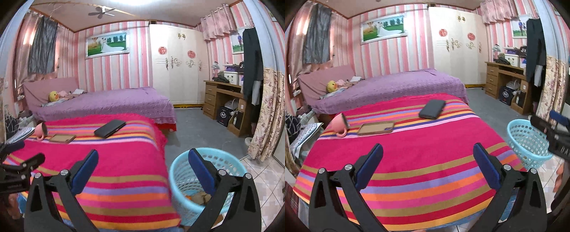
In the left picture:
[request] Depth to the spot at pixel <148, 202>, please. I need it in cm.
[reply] 17.8 cm.
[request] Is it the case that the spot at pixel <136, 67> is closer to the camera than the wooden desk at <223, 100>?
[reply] No.
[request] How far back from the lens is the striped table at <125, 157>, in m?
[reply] 0.318 m.
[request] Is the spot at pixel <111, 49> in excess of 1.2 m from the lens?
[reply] Yes.
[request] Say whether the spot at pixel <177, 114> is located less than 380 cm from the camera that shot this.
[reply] Yes.
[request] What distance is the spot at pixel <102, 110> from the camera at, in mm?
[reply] 1158 mm.
